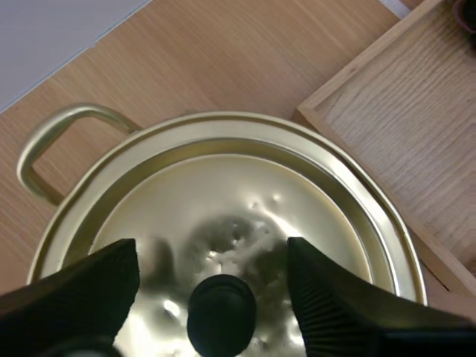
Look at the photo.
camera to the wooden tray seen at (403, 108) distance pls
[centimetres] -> Approx. 20.6 centimeters
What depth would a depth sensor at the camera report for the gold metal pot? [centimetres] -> Approx. 13.0 centimeters
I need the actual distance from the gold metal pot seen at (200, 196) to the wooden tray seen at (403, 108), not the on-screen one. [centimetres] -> Approx. 16.4 centimeters
